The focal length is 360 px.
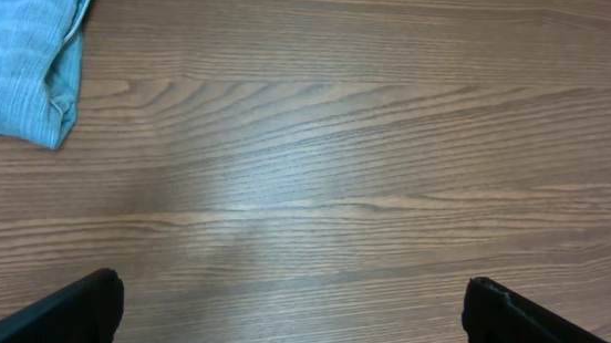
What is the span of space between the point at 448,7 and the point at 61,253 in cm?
47.6

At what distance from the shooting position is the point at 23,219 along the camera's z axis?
0.966 feet

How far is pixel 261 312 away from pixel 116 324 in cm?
25.7

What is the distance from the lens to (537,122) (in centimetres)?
43.6

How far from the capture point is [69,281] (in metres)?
0.299

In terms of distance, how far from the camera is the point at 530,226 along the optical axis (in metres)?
0.418

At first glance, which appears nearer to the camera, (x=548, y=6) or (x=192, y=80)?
(x=192, y=80)

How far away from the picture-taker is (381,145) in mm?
382

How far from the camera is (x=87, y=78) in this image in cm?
31.7

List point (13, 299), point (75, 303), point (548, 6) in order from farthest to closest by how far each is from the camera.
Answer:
point (548, 6) → point (13, 299) → point (75, 303)

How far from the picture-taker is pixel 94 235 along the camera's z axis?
1.006 feet

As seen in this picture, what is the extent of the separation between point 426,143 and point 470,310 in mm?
321

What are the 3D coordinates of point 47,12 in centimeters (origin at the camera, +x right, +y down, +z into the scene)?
(-20.3, -12.5, 27.1)

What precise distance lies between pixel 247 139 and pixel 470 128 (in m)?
0.253

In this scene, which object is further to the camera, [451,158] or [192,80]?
[451,158]

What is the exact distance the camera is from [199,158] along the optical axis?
0.335m

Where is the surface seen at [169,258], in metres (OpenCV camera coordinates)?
(-0.122, 0.078, 0.320)

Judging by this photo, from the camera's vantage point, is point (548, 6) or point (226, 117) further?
point (548, 6)

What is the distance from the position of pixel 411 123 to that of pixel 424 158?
41 mm

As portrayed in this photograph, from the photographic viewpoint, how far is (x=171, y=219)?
32.3 centimetres

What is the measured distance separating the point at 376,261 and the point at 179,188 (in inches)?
8.11

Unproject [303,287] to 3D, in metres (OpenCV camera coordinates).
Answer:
(-0.002, 0.111, 0.347)

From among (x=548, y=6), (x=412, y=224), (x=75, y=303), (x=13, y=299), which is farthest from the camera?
(x=548, y=6)
